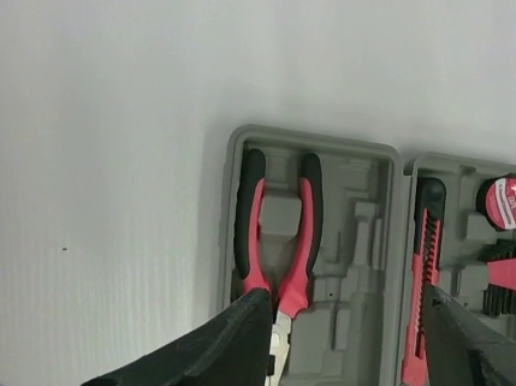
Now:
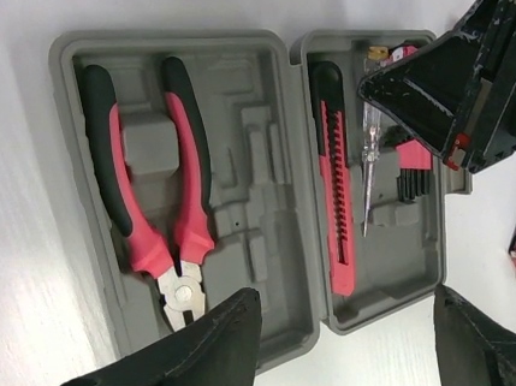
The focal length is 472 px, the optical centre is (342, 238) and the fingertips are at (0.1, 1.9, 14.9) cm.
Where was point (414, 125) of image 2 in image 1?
[508, 247]
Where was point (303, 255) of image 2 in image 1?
[381, 338]
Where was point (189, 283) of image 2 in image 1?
[279, 331]
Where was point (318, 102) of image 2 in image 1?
[421, 209]
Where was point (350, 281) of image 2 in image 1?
[422, 377]
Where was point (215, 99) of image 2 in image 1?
[338, 191]
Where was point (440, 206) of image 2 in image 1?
out of view
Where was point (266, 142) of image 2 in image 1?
[370, 232]
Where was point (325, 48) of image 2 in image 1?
[435, 167]
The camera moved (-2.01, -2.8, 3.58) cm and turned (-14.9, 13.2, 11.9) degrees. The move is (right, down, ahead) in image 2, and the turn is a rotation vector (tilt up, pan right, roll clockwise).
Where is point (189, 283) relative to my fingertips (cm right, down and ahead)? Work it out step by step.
Match in image 1: (279, 331)
Lens distortion: small
Corrected for the turn = (279, 331) rotated by (14.9, -13.2, -11.9) degrees = (174, 232)
Parallax in y = 232 - 283 = -51 px
Pixels from centre = 232 - 238 = -6 px
Depth = (focal length * move down - pixels from centre * move ahead) / parallax = (472 * (-2.8) - (-6) * 3.58) / (-51) = (-1321.6 - (-21.48)) / (-51) = -1300.12 / (-51) = 25.5 cm
Right of the camera = (x - centre x) * depth / focal length = (189 - 342) * 25.5 / 472 = -8.3 cm
Down from the camera = (y - centre y) * depth / focal length = (283 - 238) * 25.5 / 472 = 2.4 cm
From the fingertips = (right, down, depth) - fingertips = (-8.3, 2.4, 25.5) - (0.1, 1.9, 14.9) = (-8.4, 0.5, 10.6) cm
Between the fingers? no
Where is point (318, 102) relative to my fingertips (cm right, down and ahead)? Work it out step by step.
Match in image 1: (421, 209)
Lens distortion: small
Corrected for the turn = (421, 209) rotated by (14.9, -13.2, -11.9) degrees = (292, 77)
Parallax in x = 292 - 318 = -26 px
Pixels from centre = 292 - 342 = -50 px
Depth = (focal length * move right - pixels from centre * move ahead) / parallax = (472 * (-2.01) - (-50) * 3.58) / (-26) = (-948.72 - (-179)) / (-26) = -769.72 / (-26) = 29.6 cm
Right of the camera = (x - centre x) * depth / focal length = (318 - 342) * 29.6 / 472 = -1.5 cm
Down from the camera = (y - centre y) * depth / focal length = (102 - 238) * 29.6 / 472 = -8.5 cm
From the fingertips = (right, down, depth) - fingertips = (-1.5, -8.5, 29.6) - (0.1, 1.9, 14.9) = (-1.6, -10.4, 14.7) cm
Between the fingers? no
